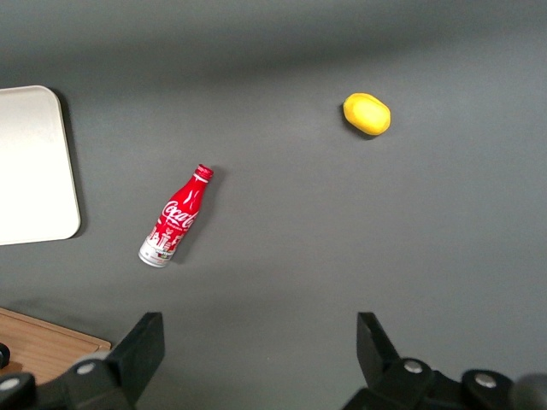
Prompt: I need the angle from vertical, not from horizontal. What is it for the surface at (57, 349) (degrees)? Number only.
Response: 0

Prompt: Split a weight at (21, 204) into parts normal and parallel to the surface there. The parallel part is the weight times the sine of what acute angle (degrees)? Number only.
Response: 0

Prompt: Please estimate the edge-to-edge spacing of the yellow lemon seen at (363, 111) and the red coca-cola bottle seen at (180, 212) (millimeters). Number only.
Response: 235

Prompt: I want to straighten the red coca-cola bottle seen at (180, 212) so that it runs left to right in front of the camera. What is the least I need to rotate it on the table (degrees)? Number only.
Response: 57

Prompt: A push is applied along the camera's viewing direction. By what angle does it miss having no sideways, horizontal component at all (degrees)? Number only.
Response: 7

